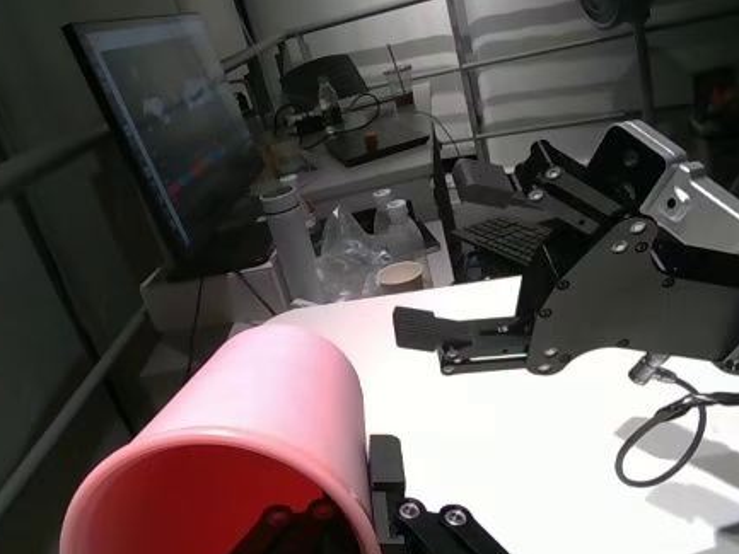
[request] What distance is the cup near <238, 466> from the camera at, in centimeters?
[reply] 19 centimeters, roughly.
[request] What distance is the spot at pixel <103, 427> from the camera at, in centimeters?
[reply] 141 centimeters, roughly.
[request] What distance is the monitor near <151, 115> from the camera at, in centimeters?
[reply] 101 centimeters, roughly.
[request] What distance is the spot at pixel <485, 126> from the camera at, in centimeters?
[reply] 309 centimeters, roughly.
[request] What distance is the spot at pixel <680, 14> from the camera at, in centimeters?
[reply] 269 centimeters, roughly.
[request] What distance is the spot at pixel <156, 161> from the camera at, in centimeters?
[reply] 96 centimeters, roughly.
